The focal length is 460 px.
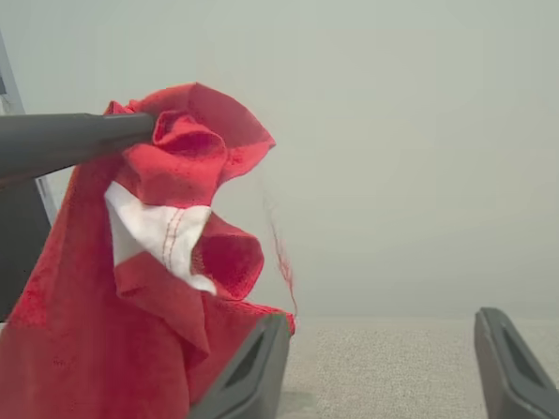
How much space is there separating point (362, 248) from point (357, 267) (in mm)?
37

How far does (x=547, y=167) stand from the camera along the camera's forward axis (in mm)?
664

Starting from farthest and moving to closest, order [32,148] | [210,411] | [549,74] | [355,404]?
[549,74] > [355,404] > [32,148] > [210,411]

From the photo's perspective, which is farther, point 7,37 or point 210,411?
point 7,37

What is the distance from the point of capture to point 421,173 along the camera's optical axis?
73.6cm

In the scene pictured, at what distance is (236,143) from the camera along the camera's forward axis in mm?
222

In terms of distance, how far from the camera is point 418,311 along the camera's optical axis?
0.79m

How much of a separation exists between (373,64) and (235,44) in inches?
8.60

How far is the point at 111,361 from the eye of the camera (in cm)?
24.9

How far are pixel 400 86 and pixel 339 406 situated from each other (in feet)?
1.74

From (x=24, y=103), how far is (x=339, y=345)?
2.580ft

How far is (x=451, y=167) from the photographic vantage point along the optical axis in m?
0.72

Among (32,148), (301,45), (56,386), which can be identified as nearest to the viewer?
(32,148)

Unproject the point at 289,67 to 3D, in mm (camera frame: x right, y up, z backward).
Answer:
(19, 217, -771)

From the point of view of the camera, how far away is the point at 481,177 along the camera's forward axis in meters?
0.70

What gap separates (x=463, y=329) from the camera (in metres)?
0.43

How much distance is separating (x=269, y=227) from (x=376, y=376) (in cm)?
50.6

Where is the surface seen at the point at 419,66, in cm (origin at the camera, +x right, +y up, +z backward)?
(20.8, 21.4, -70.1)

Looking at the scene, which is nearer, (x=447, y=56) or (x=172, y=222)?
(x=172, y=222)

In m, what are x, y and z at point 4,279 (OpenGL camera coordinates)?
(-0.935, -0.253, -1.774)

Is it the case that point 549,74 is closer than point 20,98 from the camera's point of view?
Yes

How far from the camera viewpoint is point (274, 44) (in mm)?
770

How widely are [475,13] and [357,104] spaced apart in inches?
8.27
